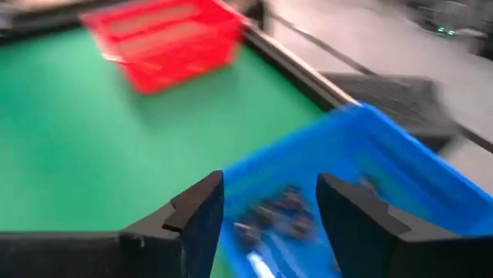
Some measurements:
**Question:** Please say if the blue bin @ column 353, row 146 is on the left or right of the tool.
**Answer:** right

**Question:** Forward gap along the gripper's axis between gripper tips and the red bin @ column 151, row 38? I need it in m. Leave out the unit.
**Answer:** 0.269

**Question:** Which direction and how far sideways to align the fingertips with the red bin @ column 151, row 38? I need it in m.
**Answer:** left: 0.144

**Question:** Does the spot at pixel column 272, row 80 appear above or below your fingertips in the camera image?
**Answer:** above

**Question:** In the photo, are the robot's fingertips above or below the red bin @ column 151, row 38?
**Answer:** below

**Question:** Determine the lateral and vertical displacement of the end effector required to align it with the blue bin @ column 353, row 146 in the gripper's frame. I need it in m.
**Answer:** right: 0.083, then down: 0.027

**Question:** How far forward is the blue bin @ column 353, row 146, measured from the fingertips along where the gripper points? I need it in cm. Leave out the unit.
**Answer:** 11.0

